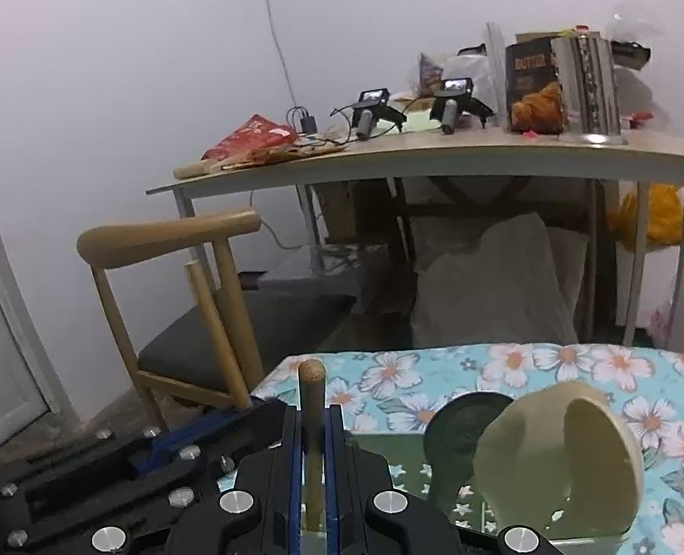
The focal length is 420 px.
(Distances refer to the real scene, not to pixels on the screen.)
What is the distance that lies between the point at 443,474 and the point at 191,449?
108 millimetres

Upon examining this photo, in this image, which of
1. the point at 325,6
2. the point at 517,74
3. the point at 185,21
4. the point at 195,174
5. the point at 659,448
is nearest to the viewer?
the point at 659,448

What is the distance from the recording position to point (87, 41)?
47.06 inches

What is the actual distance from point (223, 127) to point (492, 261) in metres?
1.38

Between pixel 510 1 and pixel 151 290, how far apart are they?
198.9 cm

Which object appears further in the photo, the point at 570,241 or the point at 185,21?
the point at 185,21

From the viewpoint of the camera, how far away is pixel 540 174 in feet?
1.88

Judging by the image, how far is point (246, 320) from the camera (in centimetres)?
58.8

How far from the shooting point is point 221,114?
1835mm

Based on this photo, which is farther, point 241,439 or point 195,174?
point 195,174

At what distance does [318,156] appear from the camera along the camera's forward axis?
0.72 m

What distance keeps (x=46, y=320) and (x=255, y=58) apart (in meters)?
1.66

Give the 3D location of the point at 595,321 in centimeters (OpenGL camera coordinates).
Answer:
(87.2, -13.1, -124.1)

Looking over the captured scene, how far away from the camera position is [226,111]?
1860mm

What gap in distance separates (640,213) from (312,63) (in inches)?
70.46

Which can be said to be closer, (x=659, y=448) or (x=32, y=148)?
(x=659, y=448)

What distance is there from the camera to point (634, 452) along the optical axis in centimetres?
10.8

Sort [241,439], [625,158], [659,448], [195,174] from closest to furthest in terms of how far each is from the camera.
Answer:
1. [241,439]
2. [659,448]
3. [625,158]
4. [195,174]

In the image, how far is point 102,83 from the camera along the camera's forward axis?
1.28 metres

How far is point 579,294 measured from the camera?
1.11 m

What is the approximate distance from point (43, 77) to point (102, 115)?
0.981 ft

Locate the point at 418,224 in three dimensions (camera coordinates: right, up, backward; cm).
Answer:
(31.2, 21.6, -167.6)

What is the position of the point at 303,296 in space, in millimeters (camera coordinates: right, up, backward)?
(-87, -42, -953)
